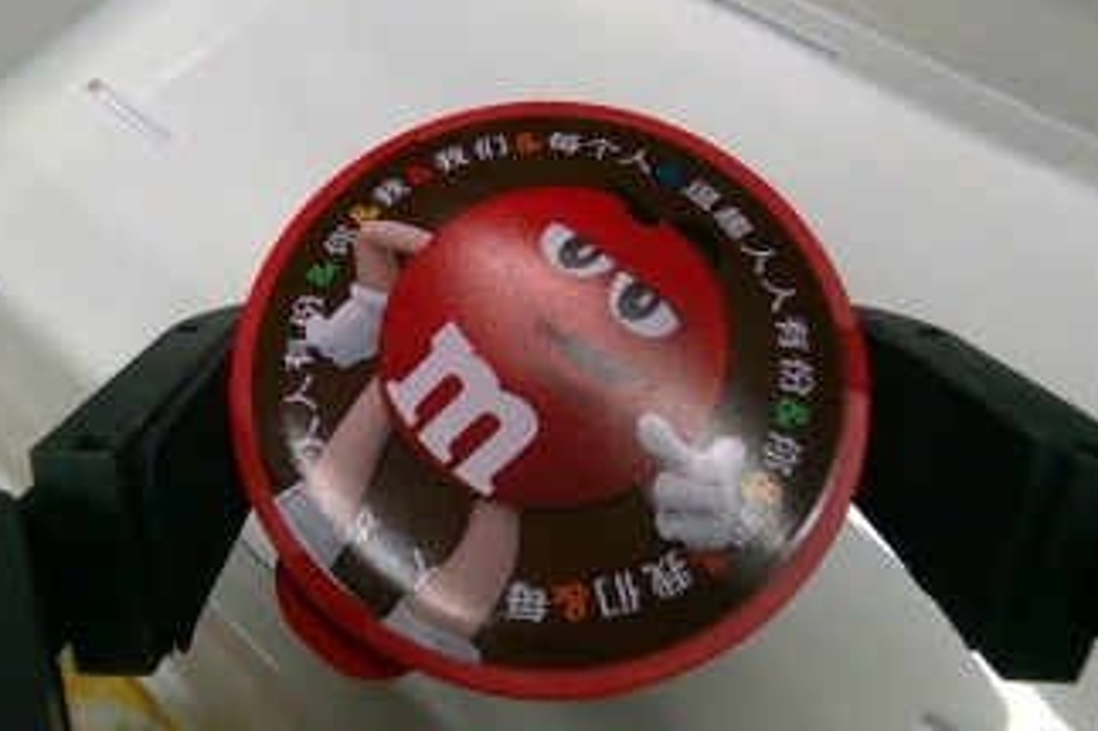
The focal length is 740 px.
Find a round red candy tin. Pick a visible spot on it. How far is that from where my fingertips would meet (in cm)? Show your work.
Where the fingertips would meet: at (539, 379), depth: about 11.2 cm
Round red candy tin: at (549, 368), depth: about 7.6 cm
Forward = object depth - fingertip depth = 7.6 - 11.2 = -3.6 cm
Right of the fingertips: about -0.2 cm
Down from the fingertips: about -0.4 cm
Total distance = sqrt(forward^2 + right^2 + down^2) = sqrt((-3.6)^2 + (-0.2)^2 + (-0.4)^2) = 3.6 cm
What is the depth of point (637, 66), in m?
0.184
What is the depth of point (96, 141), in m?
0.187
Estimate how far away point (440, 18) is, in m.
0.195
